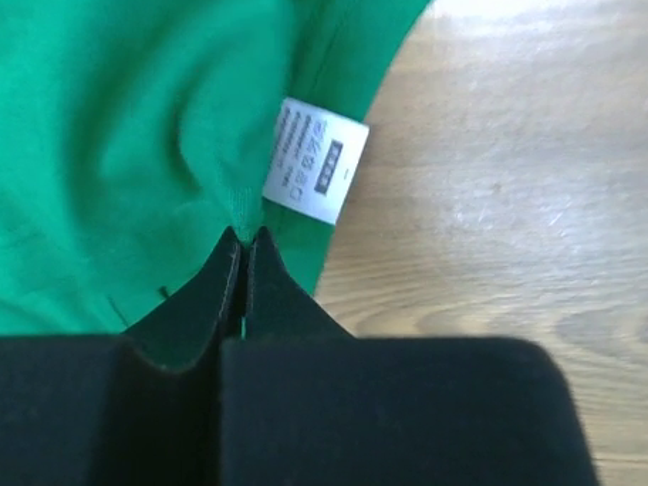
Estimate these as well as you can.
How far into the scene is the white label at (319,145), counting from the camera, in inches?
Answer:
Maybe 6.4 inches.
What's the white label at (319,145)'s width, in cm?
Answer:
That'd be about 2.5 centimeters.
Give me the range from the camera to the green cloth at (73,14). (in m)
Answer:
Depth: 0.152 meters.
